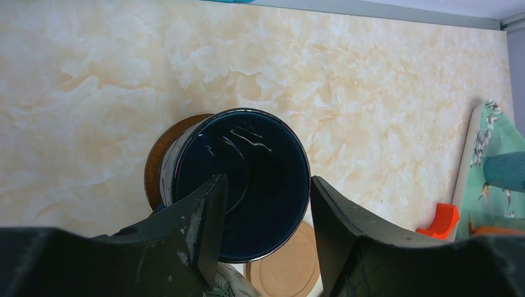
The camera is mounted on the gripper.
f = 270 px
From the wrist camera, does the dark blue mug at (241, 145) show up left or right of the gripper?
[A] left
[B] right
A

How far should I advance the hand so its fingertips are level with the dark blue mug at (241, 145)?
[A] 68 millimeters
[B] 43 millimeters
A

